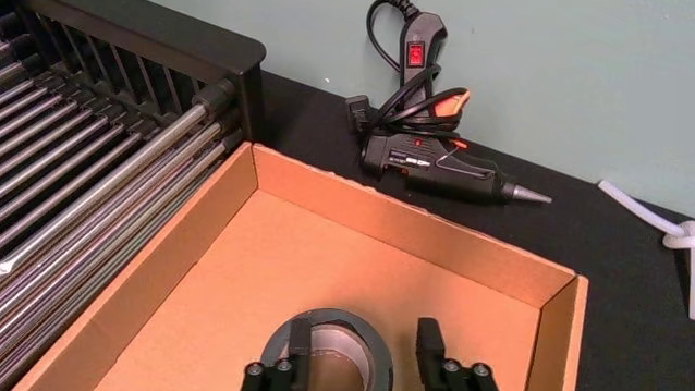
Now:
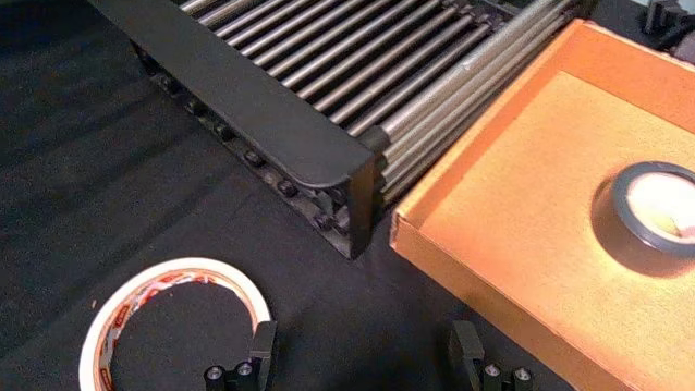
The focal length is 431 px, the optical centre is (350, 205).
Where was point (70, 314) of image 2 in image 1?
out of view
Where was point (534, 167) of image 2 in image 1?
[208, 324]
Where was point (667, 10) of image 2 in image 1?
[355, 114]
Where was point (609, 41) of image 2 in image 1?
[282, 162]
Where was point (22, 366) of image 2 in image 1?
out of view
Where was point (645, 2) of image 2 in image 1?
[354, 98]
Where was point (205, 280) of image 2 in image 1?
out of view
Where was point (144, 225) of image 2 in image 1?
out of view
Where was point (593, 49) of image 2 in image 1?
[273, 169]
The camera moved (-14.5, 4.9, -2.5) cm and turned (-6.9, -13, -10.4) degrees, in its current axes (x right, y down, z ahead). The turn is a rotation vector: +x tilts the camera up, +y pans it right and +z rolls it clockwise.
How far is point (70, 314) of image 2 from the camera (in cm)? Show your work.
Match in image 1: out of view, so can't triangulate
Estimated depth ~ 23.0 cm
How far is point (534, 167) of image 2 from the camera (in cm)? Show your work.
Match in image 1: (208, 324)
Lens distortion: small
Corrected for the turn = (208, 324) rotated by (6.9, 13, 10.4) degrees = (299, 248)
Disparity in x = 299 - 534 = -235 px
Pixels from centre = 299 - 350 = -51 px
Depth = (focal length * move right - pixels from centre * move ahead) / disparity = (431 * (-14.5) - (-51) * (-2.5)) / (-235) = (-6249.5 - 127.5) / (-235) = -6377 / (-235) = 27.1 cm
